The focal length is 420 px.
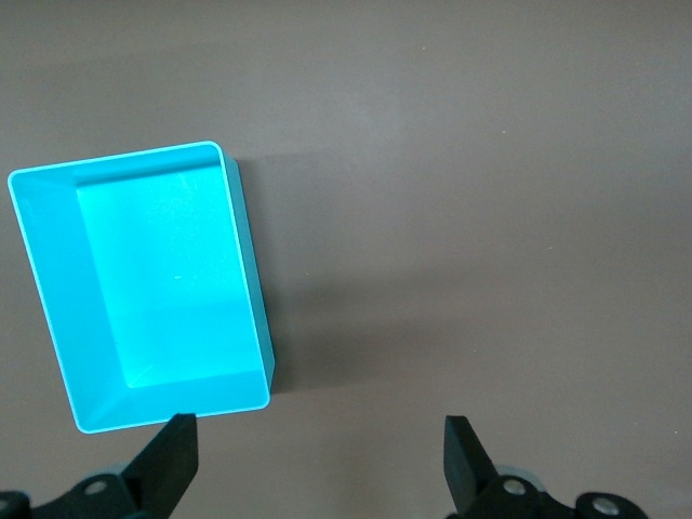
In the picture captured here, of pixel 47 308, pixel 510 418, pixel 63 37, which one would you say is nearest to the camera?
pixel 47 308

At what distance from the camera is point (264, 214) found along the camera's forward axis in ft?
1.862

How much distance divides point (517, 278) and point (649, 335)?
220mm

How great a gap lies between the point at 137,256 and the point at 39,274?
118mm

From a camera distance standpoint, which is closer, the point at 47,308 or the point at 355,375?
the point at 47,308

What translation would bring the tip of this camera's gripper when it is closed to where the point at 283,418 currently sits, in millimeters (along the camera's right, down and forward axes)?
(-87, 168, 458)

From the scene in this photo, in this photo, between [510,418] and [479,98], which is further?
[510,418]

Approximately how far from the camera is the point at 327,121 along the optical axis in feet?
1.794

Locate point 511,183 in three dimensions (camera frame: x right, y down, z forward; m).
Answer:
(0.220, -0.110, 0.565)

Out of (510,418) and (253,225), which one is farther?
(510,418)

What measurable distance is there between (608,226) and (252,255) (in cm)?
48.9

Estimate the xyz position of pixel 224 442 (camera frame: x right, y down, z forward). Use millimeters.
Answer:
(-188, 269, 628)

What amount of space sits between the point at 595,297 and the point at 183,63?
0.645 m

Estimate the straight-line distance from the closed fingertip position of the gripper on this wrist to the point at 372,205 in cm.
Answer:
42.9

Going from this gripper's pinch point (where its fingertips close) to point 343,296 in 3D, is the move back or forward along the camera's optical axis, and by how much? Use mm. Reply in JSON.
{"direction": "forward", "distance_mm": 426}

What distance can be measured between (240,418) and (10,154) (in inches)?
18.77

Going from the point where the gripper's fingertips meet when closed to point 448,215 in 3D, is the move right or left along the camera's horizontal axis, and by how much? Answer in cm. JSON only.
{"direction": "right", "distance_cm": 14.5}

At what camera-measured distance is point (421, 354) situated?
60.7cm

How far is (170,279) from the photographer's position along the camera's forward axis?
581 mm

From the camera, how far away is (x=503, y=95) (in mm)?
544

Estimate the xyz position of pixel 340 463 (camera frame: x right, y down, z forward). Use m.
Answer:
(-0.014, 0.304, 0.638)

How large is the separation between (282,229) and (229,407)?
0.779ft

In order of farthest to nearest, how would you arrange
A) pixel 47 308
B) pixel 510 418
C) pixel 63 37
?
pixel 510 418, pixel 63 37, pixel 47 308

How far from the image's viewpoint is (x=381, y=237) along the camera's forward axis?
57.5cm

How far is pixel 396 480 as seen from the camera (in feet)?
2.114

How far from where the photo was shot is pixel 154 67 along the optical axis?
53.1cm

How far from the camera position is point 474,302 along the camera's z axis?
0.595 metres
